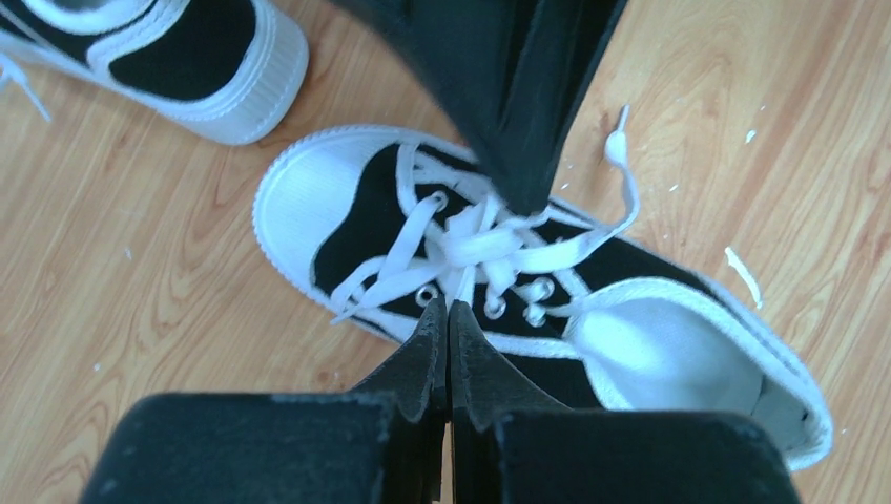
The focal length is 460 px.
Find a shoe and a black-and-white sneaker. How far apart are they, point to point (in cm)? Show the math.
Shoe: at (205, 58), depth ≈ 18.9 cm
Black-and-white sneaker: at (388, 231), depth ≈ 19.6 cm
Difference across the image ≈ 10.5 cm
Depth difference = 19.6 - 18.9 = 0.7 cm
Distance = √(difference across the image² + depth difference²) = √(10.5² + 0.7²) = 10.5 cm
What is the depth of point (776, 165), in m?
0.226
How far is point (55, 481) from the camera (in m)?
0.246
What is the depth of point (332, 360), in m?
0.238
